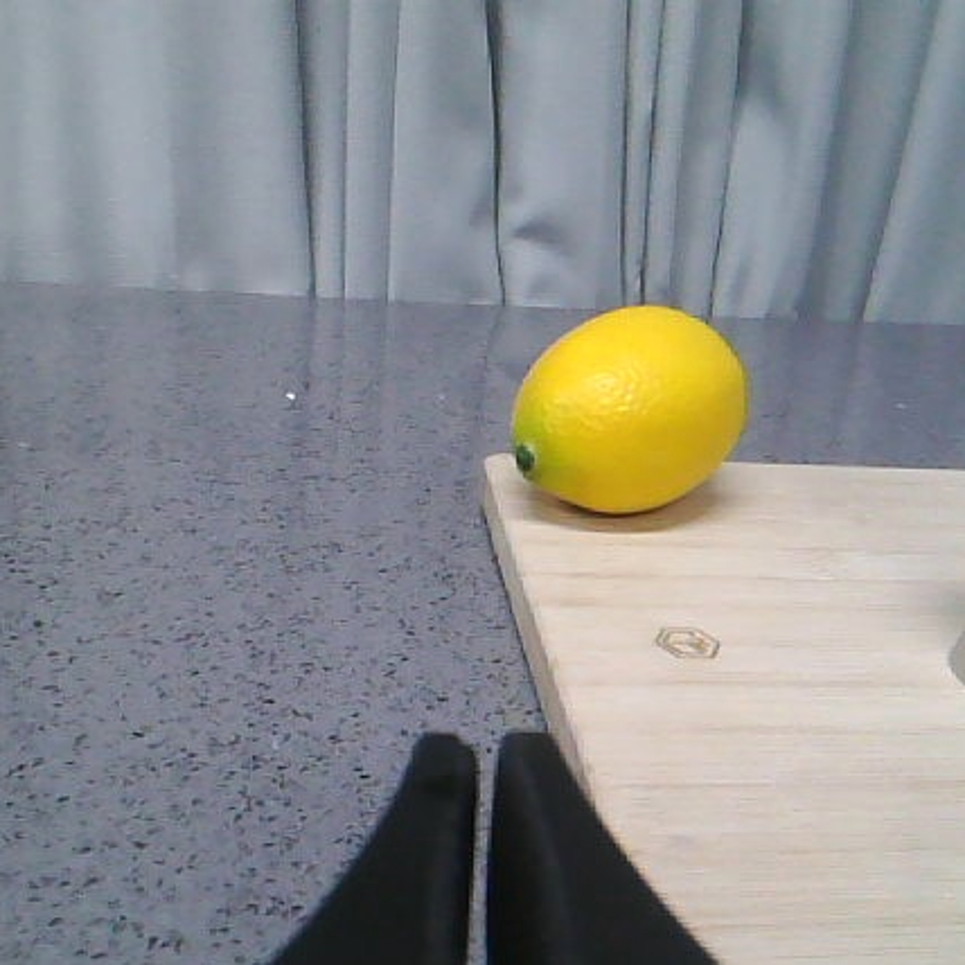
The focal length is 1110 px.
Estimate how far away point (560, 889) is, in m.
0.083
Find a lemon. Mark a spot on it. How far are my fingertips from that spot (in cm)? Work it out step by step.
Where the fingertips would meet: pixel (484, 812), depth: about 11.6 cm
Lemon: pixel (630, 411), depth: about 34.8 cm
Ahead = object depth - fingertip depth = 34.8 - 11.6 = 23.2 cm
Right of the fingertips: about 4.5 cm
Down from the fingertips: about -6.0 cm
Total distance = sqrt(ahead^2 + right^2 + down^2) = sqrt(23.2^2 + 4.5^2 + (-6.0)^2) = 24.4 cm
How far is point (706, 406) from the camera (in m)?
0.357
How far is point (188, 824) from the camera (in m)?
0.250
